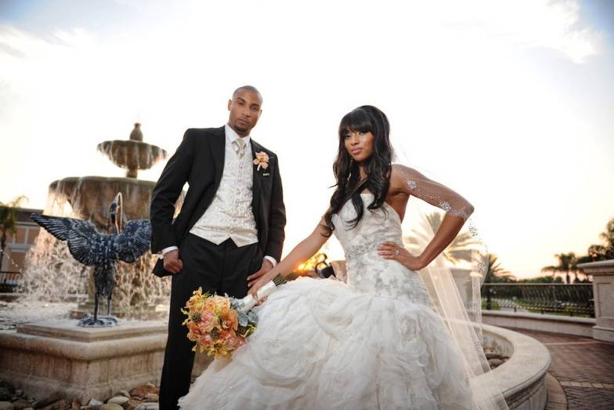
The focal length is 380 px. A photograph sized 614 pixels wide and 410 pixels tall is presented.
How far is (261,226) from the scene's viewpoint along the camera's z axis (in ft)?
9.66

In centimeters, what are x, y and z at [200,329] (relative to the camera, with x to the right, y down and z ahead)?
(-54, 64, 194)

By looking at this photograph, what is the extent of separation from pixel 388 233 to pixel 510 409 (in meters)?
2.12

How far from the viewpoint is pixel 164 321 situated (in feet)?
18.5

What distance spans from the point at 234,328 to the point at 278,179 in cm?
161

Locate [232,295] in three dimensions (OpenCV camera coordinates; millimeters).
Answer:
(-528, 642, 2682)

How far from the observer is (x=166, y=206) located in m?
2.75

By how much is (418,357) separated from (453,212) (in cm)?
90

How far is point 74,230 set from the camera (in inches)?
175

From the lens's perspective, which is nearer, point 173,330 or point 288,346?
point 288,346

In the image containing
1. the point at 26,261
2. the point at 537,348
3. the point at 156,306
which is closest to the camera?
the point at 537,348

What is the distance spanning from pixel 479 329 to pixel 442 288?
0.46m

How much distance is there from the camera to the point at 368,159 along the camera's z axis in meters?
2.62

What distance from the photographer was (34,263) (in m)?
9.48

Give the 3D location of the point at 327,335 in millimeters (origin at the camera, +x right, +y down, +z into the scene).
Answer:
(105, 658, 1921)

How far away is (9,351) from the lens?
4.32 m

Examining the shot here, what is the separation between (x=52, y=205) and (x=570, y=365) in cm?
1053

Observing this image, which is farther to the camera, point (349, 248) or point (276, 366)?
point (349, 248)

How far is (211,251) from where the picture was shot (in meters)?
2.67

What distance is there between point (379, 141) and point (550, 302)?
14.6m

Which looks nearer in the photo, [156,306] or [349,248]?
[349,248]

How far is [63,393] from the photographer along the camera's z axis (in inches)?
148

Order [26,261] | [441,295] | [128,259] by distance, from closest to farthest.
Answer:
[441,295]
[128,259]
[26,261]
